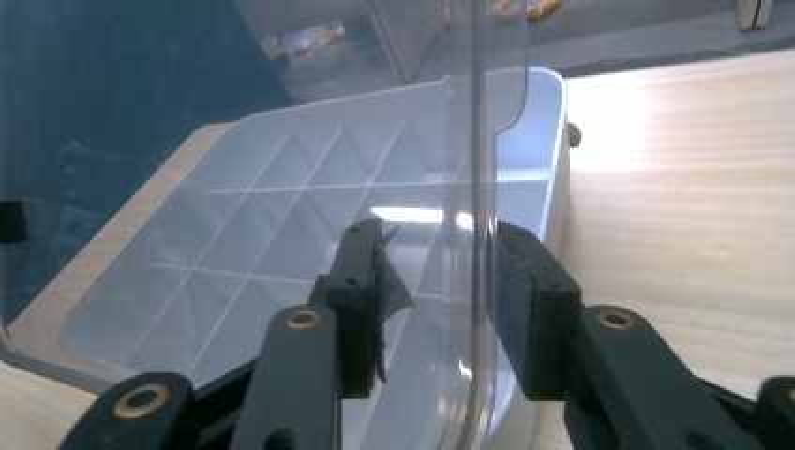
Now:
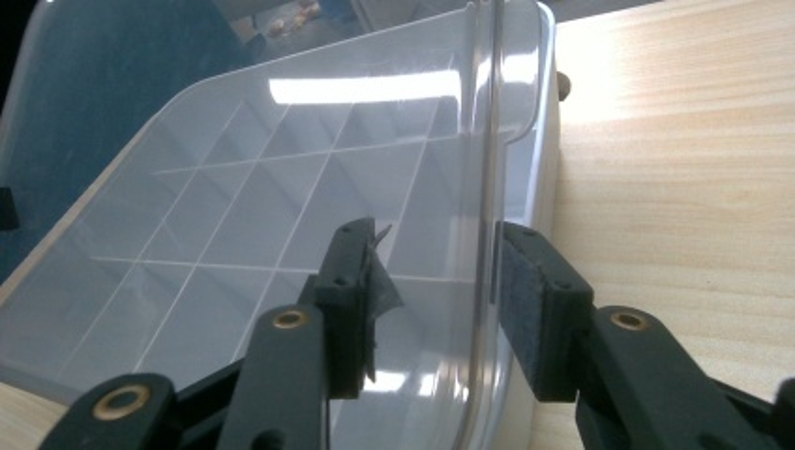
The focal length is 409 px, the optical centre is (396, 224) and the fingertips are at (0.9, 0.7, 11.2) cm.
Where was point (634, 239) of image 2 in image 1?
[629, 277]
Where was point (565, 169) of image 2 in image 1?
[573, 212]
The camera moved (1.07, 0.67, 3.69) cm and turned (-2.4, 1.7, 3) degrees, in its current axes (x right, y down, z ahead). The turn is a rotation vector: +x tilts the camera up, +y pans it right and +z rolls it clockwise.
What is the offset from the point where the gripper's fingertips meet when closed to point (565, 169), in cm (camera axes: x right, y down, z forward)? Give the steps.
Match in image 1: (573, 212)
Lens distortion: small
Corrected for the turn = (573, 212) rotated by (2.4, -1.7, -3) degrees = (558, 186)
Shift in y = 186 - 169 = 17 px
Pixels from centre = 186 - 224 = -38 px
Depth = (focal length * move down - pixels from centre * move ahead) / shift = (409 * 0.67 - (-38) * 3.69) / 17 = (274.03 - (-140.22)) / 17 = 414.25 / 17 = 24.4 cm
Right of the camera = (x - centre x) * depth / focal length = (565 - 396) * 24.4 / 409 = 10.1 cm
Down from the camera = (y - centre y) * depth / focal length = (169 - 224) * 24.4 / 409 = -3.3 cm
Offset = (right, down, depth) - fingertips = (10.1, -3.3, 24.4) - (0.9, 0.7, 11.2) = (9.2, -4.0, 13.2) cm
If I closed now, would that point be between the fingertips? no
